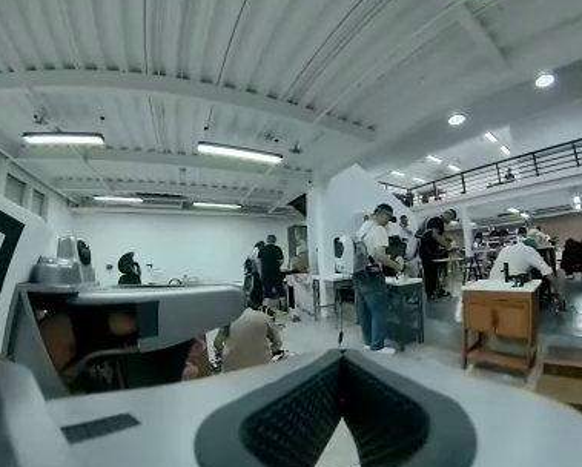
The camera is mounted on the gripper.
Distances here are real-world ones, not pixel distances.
### How far from the spot at pixel <479, 33> is the spot at pixel <327, 238>? Reply in plain English.
Measured in 3D, the distance from the spot at pixel <327, 238> to the spot at pixel <479, 33> is 3.64 metres.

### The spot at pixel <241, 172> is how far from the spot at pixel <515, 323>? Reply in plain English.
The distance separating the spot at pixel <515, 323> and the spot at pixel <241, 172> is roughly 4.75 metres.

### The spot at pixel <479, 33> or the spot at pixel <155, 63>: which one is farther away from the camera? Reply in plain English.
Comparing the spot at pixel <479, 33> with the spot at pixel <155, 63>, the object at greater depth is the spot at pixel <155, 63>.

### what depth is the spot at pixel <300, 126> at
Reply in plain English.
The spot at pixel <300, 126> lies at roughly 3.01 metres from the camera.

### The spot at pixel <515, 323> is how far from the camera? Reply in plain English.
The spot at pixel <515, 323> sits 1.14 metres from the camera.

### Is the camera closer to the spot at pixel <364, 33> than to the spot at pixel <241, 172>?
yes

### What's the distance to the spot at pixel <327, 238> from the camera position? Reply in plain English.
The picture puts the spot at pixel <327, 238> at a depth of 4.22 metres.

